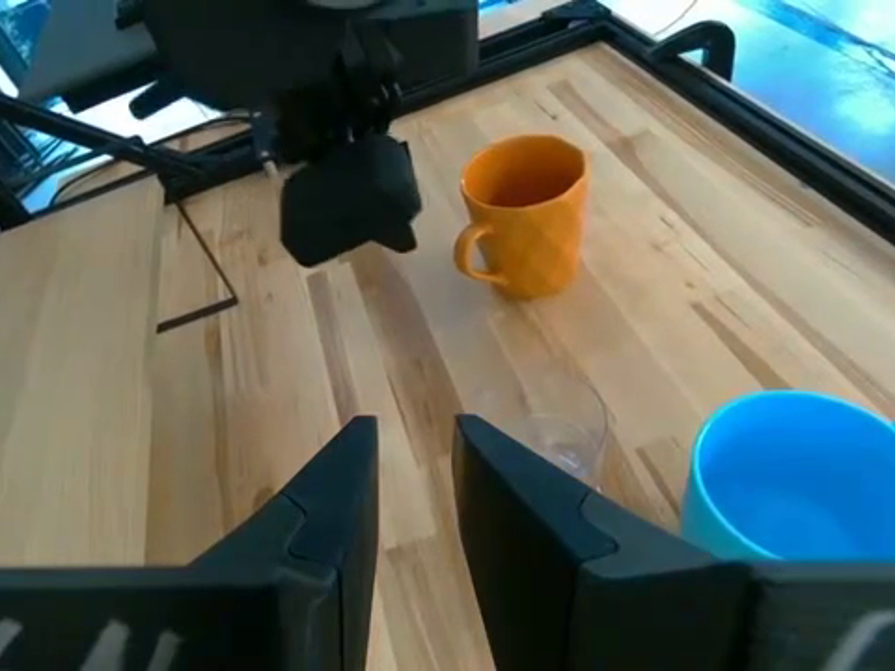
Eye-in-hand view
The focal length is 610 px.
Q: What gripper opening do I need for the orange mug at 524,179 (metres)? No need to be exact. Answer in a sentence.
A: In reality, the orange mug at 524,179 is 0.08 metres wide.
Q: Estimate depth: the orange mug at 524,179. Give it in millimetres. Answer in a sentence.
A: Relative to the camera, the orange mug at 524,179 sits at a depth of 460 millimetres.
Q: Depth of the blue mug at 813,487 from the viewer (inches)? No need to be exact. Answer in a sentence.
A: The estimated depth of the blue mug at 813,487 from the camera is 12 inches.
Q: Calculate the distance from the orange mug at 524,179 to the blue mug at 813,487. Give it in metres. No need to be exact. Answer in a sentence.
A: The vector from the orange mug at 524,179 to the blue mug at 813,487 has a length of 0.27 metres.
